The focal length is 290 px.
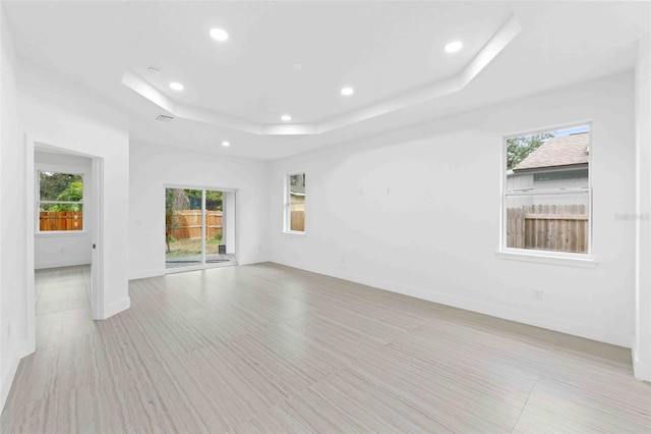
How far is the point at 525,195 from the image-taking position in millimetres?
3729

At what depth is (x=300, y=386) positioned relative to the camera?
2301mm

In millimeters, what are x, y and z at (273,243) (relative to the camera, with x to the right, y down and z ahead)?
(-1460, 751, 7957)

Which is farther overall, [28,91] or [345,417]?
[28,91]

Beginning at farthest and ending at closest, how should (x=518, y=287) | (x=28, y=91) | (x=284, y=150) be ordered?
(x=284, y=150) → (x=518, y=287) → (x=28, y=91)

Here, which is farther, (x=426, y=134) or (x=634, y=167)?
(x=426, y=134)

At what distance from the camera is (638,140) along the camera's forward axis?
2504 mm

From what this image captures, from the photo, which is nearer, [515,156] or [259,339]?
[259,339]

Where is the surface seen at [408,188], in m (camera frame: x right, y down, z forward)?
(1.43, -0.48, 4.91)

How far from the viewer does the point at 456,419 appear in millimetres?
1944

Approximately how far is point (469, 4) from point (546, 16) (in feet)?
1.89

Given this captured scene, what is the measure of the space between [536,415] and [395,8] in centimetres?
322

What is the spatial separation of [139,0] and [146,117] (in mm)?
2630

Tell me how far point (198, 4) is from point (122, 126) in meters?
2.57

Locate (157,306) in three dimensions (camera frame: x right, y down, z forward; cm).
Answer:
(-250, 132, 424)

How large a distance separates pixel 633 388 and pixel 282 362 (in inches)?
114

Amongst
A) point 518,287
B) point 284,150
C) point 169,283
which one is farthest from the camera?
point 284,150

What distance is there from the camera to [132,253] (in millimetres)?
5879

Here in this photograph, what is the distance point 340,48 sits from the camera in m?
2.89

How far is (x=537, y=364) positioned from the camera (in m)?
2.65

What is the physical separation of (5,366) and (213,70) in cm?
327

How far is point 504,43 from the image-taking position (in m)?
2.54

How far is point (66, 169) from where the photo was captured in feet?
23.1
